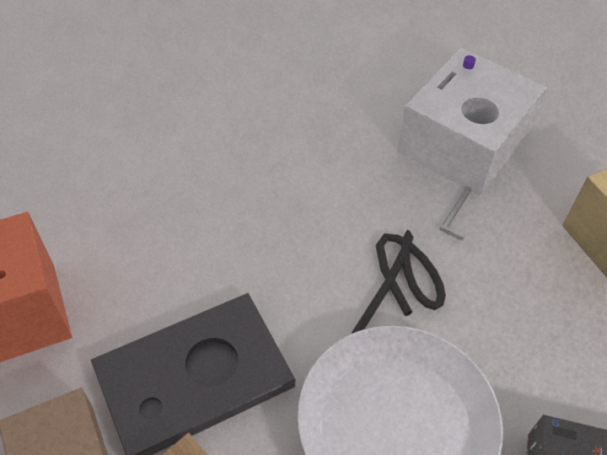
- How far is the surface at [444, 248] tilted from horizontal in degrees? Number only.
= 0
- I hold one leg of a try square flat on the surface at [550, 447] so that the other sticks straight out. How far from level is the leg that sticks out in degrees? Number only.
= 90
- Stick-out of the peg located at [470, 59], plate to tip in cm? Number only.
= 0.6
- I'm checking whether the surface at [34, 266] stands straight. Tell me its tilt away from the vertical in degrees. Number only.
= 90
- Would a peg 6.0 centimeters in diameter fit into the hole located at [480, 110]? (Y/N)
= N
